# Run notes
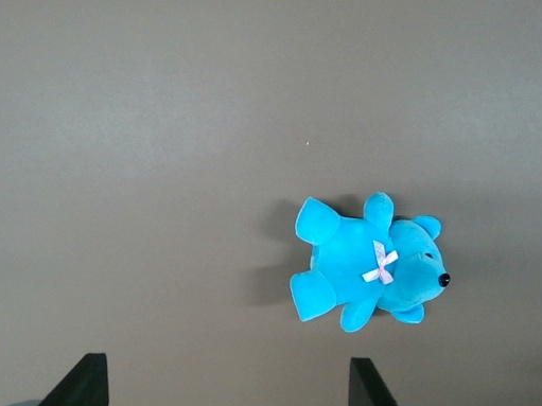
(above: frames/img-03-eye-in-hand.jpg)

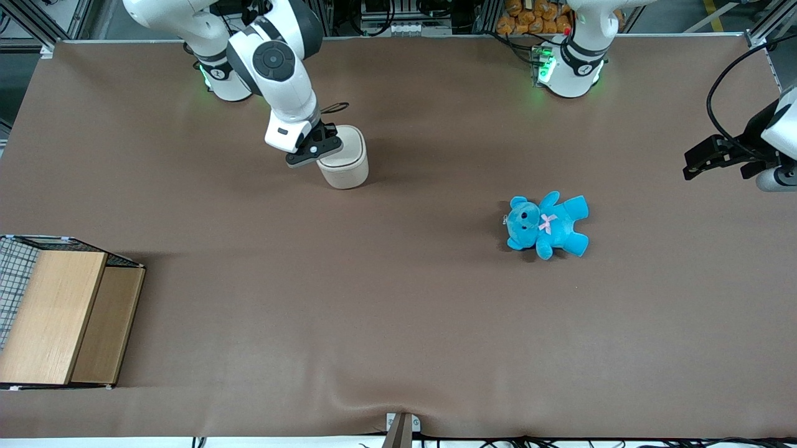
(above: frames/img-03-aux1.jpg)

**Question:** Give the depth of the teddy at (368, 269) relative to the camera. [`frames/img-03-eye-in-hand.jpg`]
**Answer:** From where the picture was taken, the teddy at (368, 269) is about 0.51 meters away.

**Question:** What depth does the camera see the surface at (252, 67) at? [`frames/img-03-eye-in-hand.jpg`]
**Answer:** The depth of the surface at (252, 67) is 0.52 meters.

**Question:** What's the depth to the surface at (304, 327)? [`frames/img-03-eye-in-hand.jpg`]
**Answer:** Looking through the camera, the surface at (304, 327) is about 0.58 meters away.

